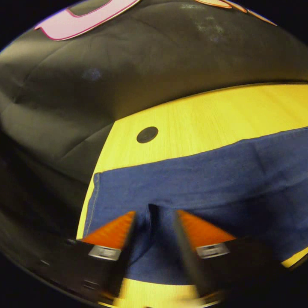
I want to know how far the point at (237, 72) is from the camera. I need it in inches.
9.4 in

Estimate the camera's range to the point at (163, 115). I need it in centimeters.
31.1 cm

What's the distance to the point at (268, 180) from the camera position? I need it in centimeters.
13.0 cm

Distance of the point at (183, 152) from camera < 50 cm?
Yes

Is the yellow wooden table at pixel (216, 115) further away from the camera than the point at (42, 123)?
No

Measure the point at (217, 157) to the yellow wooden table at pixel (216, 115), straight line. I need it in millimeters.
116 mm

